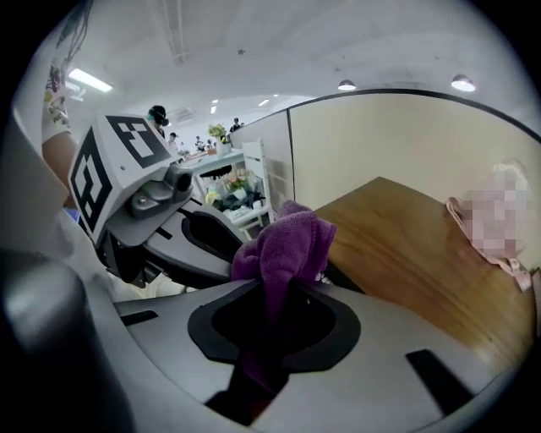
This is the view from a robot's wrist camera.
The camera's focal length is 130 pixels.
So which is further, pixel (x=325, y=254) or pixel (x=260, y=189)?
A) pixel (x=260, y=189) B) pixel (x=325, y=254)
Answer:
A
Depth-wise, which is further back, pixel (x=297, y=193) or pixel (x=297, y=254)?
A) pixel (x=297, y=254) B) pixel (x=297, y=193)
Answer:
B
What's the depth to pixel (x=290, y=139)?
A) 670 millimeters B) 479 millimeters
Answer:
A
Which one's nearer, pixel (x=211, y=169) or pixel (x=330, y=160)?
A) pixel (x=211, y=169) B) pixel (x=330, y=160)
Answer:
B
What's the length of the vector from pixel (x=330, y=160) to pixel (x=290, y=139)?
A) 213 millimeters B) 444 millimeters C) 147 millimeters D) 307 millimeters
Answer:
D
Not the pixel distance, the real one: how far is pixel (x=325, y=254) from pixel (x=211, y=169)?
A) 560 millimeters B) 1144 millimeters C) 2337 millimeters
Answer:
B
